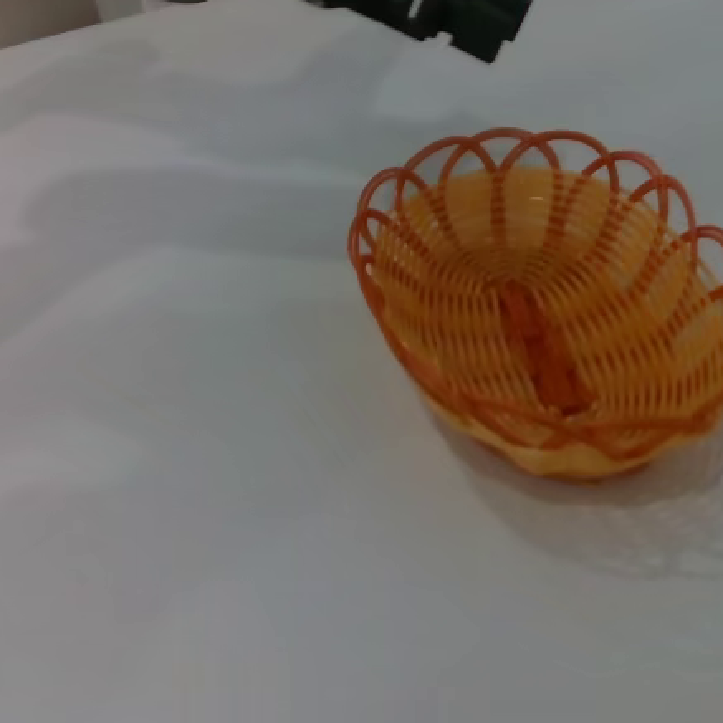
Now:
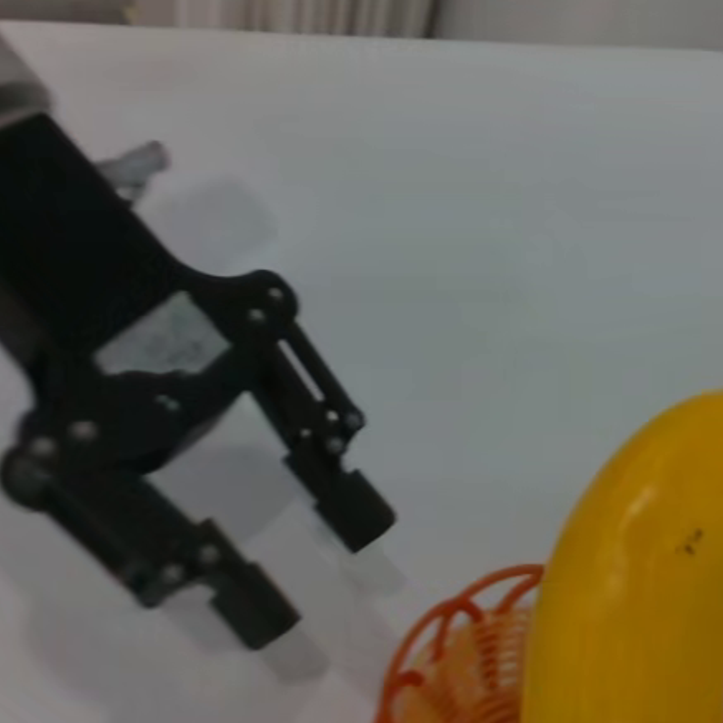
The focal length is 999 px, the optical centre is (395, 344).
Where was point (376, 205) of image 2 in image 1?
[317, 66]
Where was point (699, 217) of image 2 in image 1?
[570, 3]
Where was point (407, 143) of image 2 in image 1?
[333, 29]
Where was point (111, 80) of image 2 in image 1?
[104, 59]
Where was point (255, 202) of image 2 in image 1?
[227, 89]
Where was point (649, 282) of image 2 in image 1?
[537, 46]
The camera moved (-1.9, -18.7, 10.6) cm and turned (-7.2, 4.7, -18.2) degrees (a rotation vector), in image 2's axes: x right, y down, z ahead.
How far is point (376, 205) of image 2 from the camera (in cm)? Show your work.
Same point in image 1: (317, 66)
Lens distortion: small
With the camera's turn undone = (317, 66) rotated by (7.2, -4.7, 18.2) degrees = (346, -100)
Shift in y = -100 - 205 = -305 px
Pixels from centre = -100 - 344 = -444 px
Depth = (focal length × move down - pixels from centre × move ahead) / shift = (999 × (-18.7) - (-444) × 10.6) / (-305) = (-18681.3 - (-4706.4)) / (-305) = -13974.9 / (-305) = 45.8 cm
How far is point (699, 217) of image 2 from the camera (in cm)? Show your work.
Same point in image 1: (570, 3)
Lens distortion: small
With the camera's turn undone = (570, 3) rotated by (7.2, -4.7, 18.2) degrees = (615, -73)
Shift in y = -73 - 217 = -290 px
Pixels from centre = -73 - 344 = -417 px
Depth = (focal length × move down - pixels from centre × move ahead) / shift = (999 × (-18.7) - (-417) × 10.6) / (-290) = (-18681.3 - (-4420.2)) / (-290) = -14261.1 / (-290) = 49.2 cm
